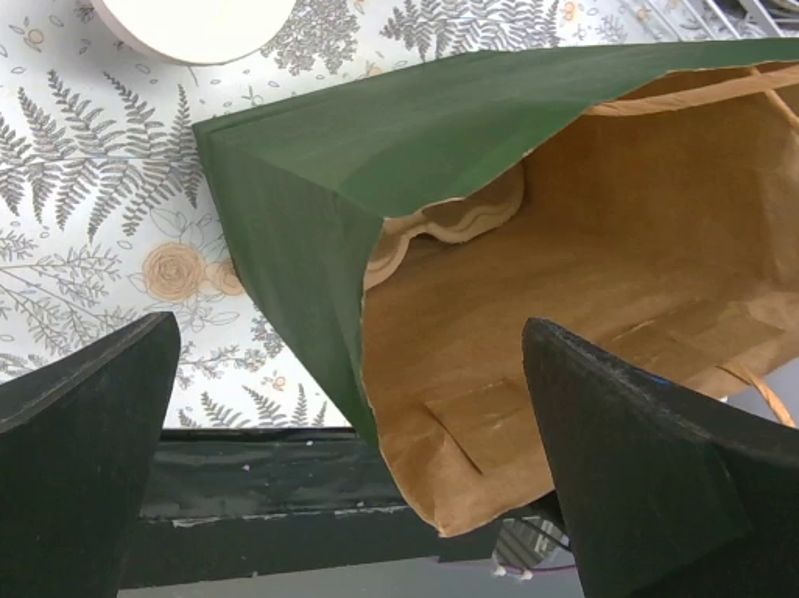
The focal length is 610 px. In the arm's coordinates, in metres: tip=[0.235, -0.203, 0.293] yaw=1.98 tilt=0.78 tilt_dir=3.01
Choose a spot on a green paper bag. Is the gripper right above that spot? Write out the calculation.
Green paper bag: pixel (682, 232)
Going straight down, the gripper lands at: (158, 198)
Error right in the image ≈ 0.235 m
Error up in the image ≈ -0.008 m
Image right, in the arm's axes = (cos(yaw), sin(yaw)) = (cos(1.98), sin(1.98)) = (-0.398, 0.917)
Image up, in the arm's axes = (-sin(yaw), cos(yaw)) = (-0.917, -0.398)
Move = error right * image right + error up * image up = 0.235 * (-0.398, 0.917) + (-0.008) * (-0.917, -0.398) = (-0.086, 0.219) m
Goal = tip + move = (0.235, -0.203) + (-0.086, 0.219) = (0.149, 0.016) m
Distance to move = sqrt((-0.086)^2 + 0.219^2) = 0.235 m
Lined up (within 0.02 m)? 0.235 >= 0.02, so no
